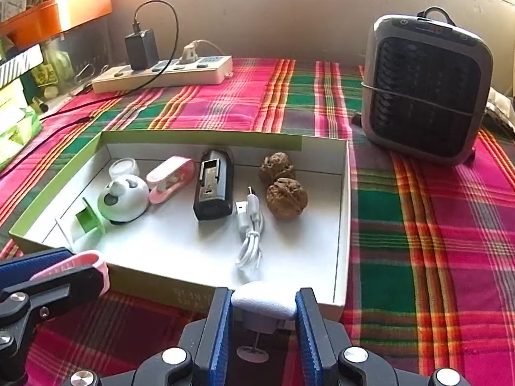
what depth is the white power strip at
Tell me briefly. I'd estimate 41.4 centimeters.
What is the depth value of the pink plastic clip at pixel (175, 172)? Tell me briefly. It's roughly 24.2 centimeters from the lens.
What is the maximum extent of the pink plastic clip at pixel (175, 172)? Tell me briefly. It's 4.4 centimeters long.
